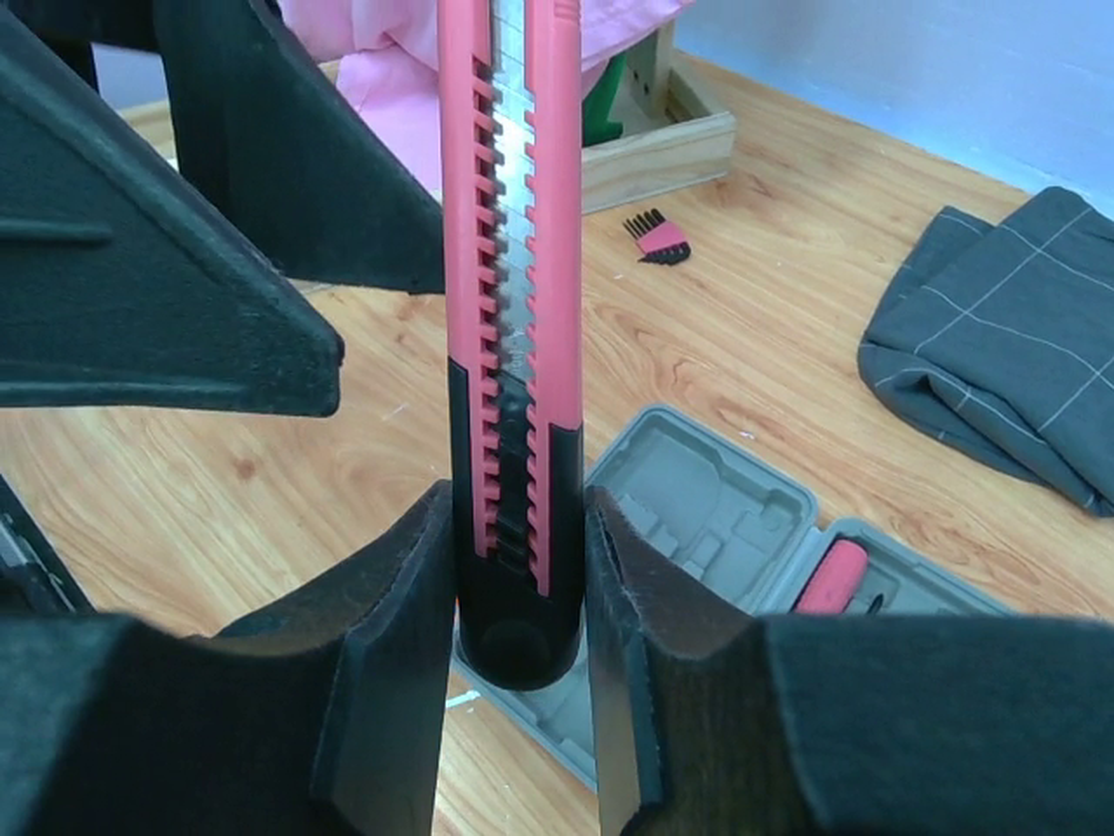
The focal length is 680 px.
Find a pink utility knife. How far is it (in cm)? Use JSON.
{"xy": [509, 70], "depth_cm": 10.7}
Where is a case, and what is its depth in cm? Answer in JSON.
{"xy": [728, 518], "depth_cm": 40.5}
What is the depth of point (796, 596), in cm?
36.1
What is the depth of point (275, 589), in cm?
39.9
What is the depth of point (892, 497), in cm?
41.4
